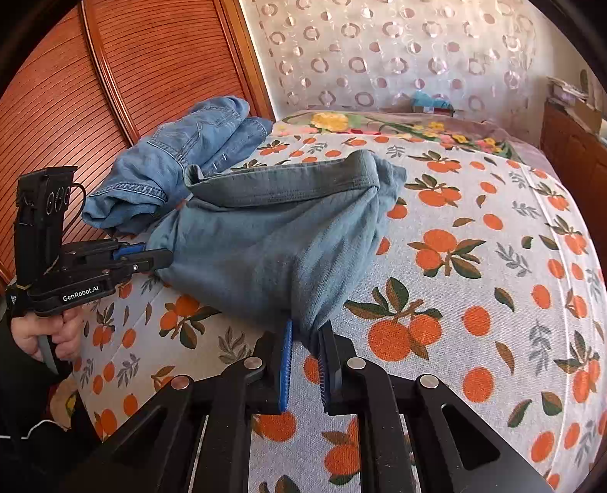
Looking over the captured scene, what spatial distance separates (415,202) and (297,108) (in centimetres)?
223.5

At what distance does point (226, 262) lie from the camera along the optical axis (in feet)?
0.56

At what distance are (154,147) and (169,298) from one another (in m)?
0.20

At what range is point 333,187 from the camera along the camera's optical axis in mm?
174

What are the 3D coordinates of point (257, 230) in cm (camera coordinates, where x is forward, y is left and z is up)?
(18.5, 3.6, 1.3)

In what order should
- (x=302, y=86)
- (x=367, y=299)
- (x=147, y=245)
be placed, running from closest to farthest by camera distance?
(x=367, y=299), (x=147, y=245), (x=302, y=86)

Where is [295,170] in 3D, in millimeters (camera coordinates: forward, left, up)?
(181, 7, 60)

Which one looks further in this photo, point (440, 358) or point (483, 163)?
point (483, 163)

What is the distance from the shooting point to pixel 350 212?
0.503 feet

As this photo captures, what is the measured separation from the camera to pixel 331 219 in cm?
15.7

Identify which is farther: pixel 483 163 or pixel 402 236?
pixel 483 163

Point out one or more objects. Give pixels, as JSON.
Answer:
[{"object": "wooden slatted wardrobe", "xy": [113, 72]}]

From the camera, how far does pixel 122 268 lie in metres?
0.15

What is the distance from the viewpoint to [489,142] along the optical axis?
76.4 centimetres

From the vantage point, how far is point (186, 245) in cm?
19.6

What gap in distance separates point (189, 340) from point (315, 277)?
0.11 metres

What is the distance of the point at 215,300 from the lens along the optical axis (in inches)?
6.22

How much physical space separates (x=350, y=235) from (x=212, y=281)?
0.10 m
